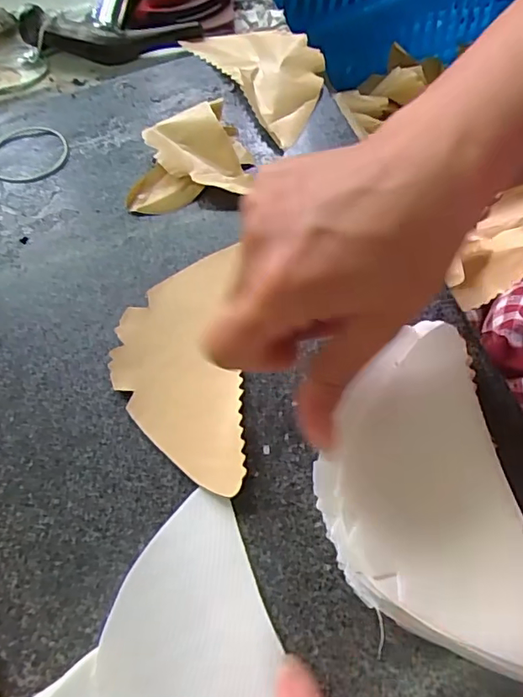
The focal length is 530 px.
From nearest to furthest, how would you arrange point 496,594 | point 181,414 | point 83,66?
point 496,594, point 181,414, point 83,66

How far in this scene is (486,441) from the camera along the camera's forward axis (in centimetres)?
24.0

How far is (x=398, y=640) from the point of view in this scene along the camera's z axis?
0.742 ft

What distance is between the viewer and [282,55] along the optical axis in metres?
0.395

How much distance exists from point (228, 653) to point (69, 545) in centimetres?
9.0

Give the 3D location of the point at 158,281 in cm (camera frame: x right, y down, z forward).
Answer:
(-6.2, -4.1, 31.8)

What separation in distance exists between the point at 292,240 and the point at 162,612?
0.168 meters

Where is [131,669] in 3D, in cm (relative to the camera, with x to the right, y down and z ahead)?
(-5.4, 13.3, 21.7)

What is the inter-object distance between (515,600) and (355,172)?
18.5 centimetres

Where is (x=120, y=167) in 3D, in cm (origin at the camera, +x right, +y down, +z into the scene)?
(-9.6, -12.3, 36.1)

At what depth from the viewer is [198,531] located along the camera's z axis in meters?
0.247

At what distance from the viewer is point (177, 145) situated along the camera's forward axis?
1.160 feet

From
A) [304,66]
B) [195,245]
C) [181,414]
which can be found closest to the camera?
[181,414]

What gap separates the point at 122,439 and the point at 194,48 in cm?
32.0

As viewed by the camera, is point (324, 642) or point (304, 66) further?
point (304, 66)

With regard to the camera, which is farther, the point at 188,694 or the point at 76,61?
the point at 76,61

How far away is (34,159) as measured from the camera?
1.205 ft

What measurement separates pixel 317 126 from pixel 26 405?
26.3 centimetres

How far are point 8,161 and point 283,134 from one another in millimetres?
192

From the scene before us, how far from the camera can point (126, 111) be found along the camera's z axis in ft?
1.263

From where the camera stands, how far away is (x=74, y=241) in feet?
1.095

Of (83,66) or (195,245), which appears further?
(83,66)

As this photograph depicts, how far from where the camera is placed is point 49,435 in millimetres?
276
